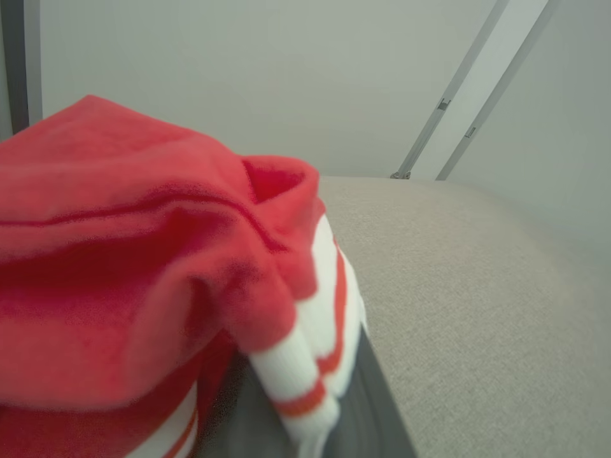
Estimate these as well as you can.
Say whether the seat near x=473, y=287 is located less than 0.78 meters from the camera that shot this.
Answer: Yes
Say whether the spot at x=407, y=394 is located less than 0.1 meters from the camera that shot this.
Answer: No
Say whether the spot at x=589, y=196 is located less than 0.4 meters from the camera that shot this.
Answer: No
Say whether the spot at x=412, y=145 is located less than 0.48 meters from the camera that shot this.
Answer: No
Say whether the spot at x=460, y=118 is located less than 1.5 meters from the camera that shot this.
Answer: Yes
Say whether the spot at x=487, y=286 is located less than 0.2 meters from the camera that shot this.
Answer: No
